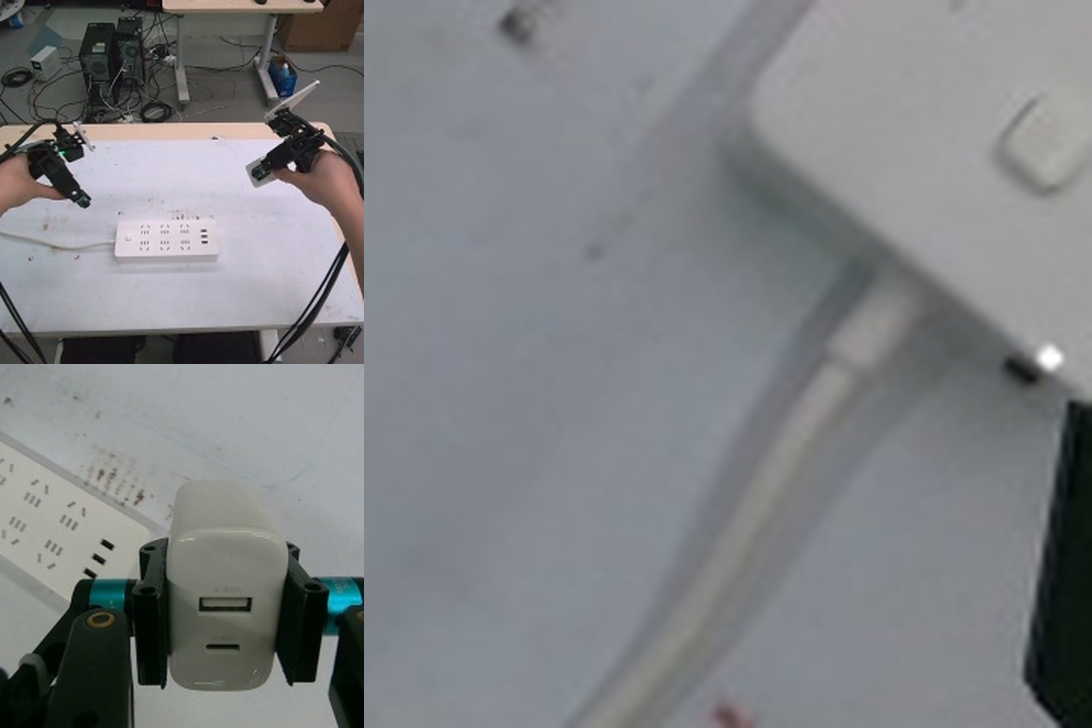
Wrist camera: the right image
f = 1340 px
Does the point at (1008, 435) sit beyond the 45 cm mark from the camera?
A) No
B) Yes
A
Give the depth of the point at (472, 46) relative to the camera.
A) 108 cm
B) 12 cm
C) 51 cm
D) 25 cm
D
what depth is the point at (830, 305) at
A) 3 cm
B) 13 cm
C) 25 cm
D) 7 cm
C
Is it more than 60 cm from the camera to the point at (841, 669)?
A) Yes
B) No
B
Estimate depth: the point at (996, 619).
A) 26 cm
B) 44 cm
A
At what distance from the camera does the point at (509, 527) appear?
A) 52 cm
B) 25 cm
B
